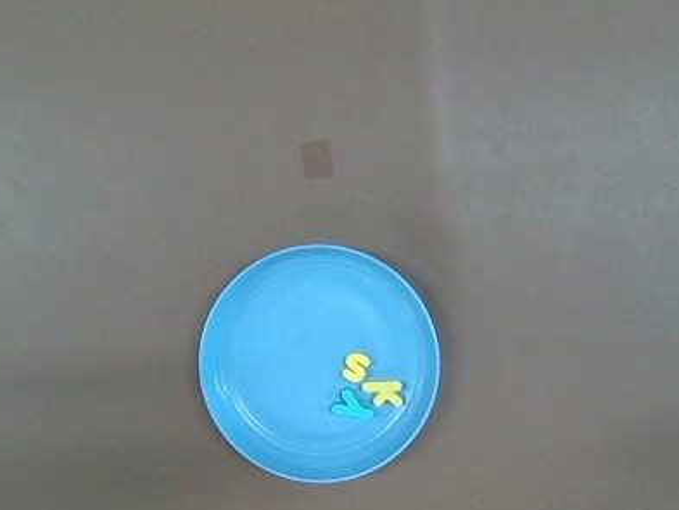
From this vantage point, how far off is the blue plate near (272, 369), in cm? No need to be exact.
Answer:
The depth is 56 cm.
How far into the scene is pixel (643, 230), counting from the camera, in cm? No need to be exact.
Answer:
Around 56 cm.
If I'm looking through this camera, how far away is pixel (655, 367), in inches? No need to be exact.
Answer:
Pixel (655, 367) sits about 22 in away.
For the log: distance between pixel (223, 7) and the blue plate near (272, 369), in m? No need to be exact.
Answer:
Straight line: 0.30 m.
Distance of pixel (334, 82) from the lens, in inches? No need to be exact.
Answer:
22 in from the camera.
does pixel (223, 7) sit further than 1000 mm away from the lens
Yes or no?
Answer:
no
